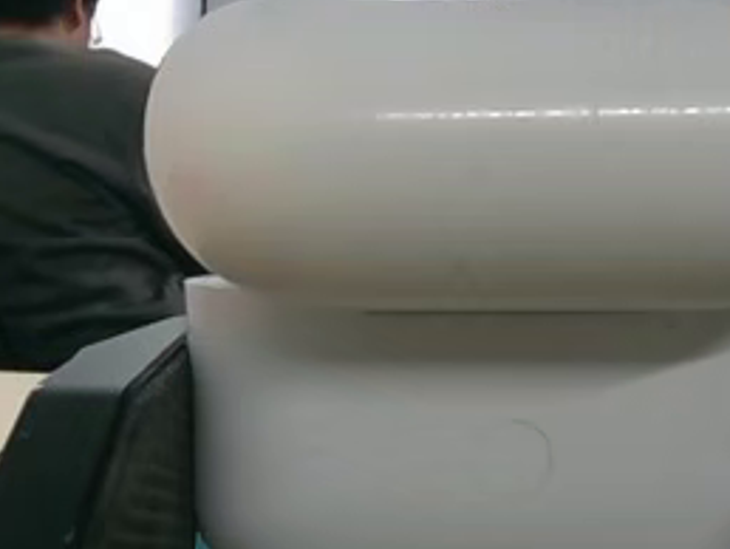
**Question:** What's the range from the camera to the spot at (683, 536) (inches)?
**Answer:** I'd say 3.3 in.

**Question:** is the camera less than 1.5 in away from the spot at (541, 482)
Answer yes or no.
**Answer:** No

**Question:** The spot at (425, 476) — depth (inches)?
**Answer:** It's about 3.3 in away.

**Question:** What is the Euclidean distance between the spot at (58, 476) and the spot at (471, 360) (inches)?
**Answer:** Estimated: 1.2 in.

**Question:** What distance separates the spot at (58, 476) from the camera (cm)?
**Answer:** Approximately 7.1 cm.

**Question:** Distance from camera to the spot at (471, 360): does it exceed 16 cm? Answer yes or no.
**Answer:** No

